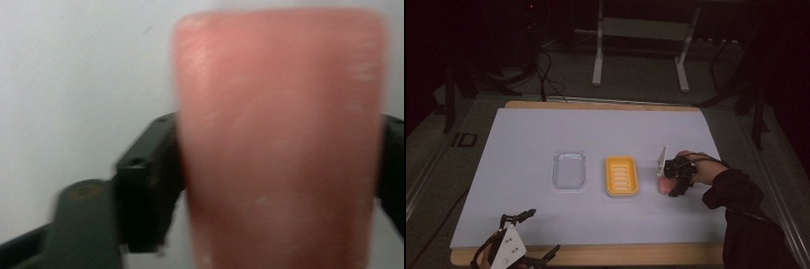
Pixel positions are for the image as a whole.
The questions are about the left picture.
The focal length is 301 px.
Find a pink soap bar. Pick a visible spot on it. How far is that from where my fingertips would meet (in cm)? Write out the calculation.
Where the fingertips would meet: pixel (270, 137), depth ≈ 11.2 cm
Pink soap bar: pixel (279, 141), depth ≈ 6.5 cm
Forward = object depth - fingertip depth = 6.5 - 11.2 = -4.7 cm
Right of the fingertips ≈ -0.2 cm
Down from the fingertips ≈ -0.2 cm
Distance = √(forward² + right² + down²) = √((-4.7)² + (-0.2)² + (-0.2)²) = 4.7 cm
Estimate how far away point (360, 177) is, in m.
0.07
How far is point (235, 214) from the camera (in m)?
0.07
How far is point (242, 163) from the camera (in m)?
0.07
